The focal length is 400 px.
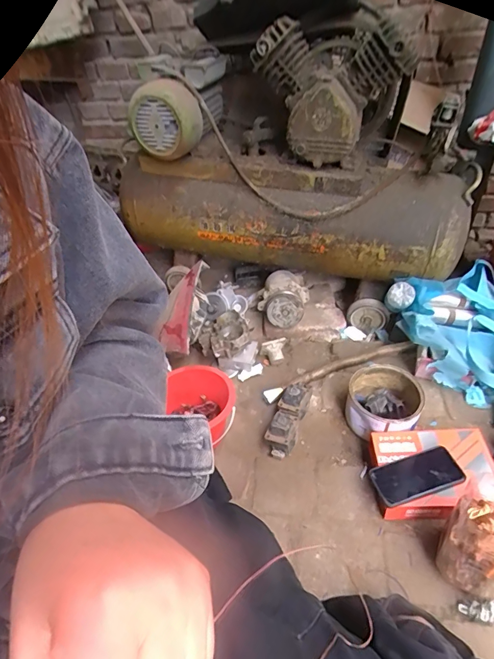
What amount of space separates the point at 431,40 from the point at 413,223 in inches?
14.58

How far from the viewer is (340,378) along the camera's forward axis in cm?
97.8

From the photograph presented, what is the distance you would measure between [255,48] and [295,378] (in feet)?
2.33

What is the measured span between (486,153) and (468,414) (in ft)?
1.88

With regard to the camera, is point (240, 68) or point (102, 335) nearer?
point (102, 335)

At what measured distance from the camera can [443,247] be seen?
0.91 meters

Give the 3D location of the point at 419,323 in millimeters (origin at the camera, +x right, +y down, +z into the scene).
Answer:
(397, -14, 916)

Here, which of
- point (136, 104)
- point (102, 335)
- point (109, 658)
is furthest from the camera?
point (136, 104)

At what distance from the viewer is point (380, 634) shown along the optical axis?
273 mm

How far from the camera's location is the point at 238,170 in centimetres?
94.9

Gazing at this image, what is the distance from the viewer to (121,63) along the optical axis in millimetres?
1257

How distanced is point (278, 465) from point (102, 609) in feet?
2.35

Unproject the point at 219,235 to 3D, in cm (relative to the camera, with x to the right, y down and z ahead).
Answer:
(-7.3, -24.8, 104.8)

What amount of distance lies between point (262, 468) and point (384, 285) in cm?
56.2

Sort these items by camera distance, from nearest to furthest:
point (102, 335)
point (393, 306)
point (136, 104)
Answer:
point (102, 335) < point (136, 104) < point (393, 306)

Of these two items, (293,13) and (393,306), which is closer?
(293,13)

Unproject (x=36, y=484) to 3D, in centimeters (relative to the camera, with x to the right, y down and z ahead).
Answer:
(-10.3, 7.6, 19.5)

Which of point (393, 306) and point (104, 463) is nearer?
point (104, 463)

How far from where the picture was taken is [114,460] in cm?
21.5

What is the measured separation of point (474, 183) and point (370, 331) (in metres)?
0.43

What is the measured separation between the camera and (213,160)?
96.8 centimetres

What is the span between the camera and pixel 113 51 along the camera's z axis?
125.1 centimetres

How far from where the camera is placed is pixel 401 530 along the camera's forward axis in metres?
0.72
